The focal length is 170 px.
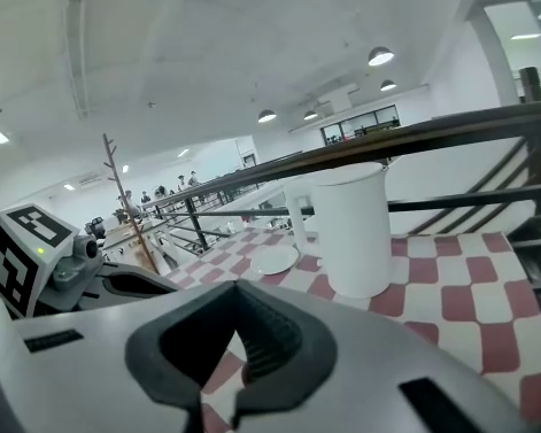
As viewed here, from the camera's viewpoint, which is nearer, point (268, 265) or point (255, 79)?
point (268, 265)

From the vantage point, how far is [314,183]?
0.312m

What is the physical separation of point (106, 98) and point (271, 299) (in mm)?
4366

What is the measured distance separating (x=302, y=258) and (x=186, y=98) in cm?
451.2

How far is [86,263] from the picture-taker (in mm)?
104

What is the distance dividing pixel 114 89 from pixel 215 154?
10.606 ft

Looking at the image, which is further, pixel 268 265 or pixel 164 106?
pixel 164 106

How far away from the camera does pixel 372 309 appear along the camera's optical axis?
0.295m

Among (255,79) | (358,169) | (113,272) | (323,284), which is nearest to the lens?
(113,272)

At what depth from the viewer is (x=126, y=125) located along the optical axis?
287.7 cm

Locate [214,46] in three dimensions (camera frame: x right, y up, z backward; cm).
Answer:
(-89.9, 308.1, -216.3)

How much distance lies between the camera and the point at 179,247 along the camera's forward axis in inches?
93.18

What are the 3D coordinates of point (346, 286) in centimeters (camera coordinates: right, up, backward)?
(15.4, -14.1, -33.6)

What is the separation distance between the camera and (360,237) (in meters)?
0.288

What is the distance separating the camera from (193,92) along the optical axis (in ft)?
10.435

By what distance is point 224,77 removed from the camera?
10.228ft

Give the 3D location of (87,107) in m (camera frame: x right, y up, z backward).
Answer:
(-3.559, 2.130, -1.853)

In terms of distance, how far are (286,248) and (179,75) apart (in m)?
3.970

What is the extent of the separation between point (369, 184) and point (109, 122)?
485.1cm

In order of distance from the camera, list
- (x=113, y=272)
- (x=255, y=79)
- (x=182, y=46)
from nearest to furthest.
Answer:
(x=113, y=272)
(x=182, y=46)
(x=255, y=79)

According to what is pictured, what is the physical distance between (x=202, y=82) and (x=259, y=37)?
1.572 meters

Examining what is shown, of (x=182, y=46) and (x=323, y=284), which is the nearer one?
(x=323, y=284)

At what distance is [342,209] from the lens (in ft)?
0.928
